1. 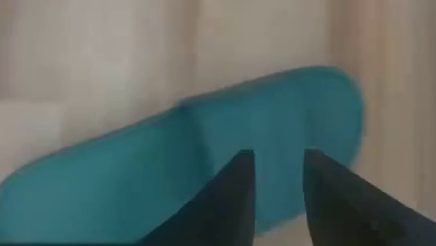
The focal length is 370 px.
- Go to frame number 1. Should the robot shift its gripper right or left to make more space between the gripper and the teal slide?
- Right
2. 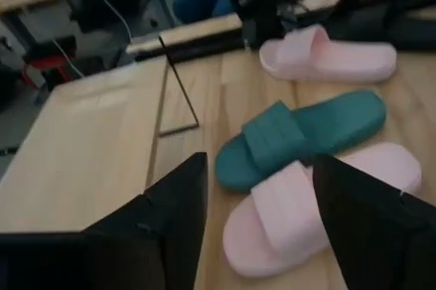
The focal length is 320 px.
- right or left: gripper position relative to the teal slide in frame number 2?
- Left
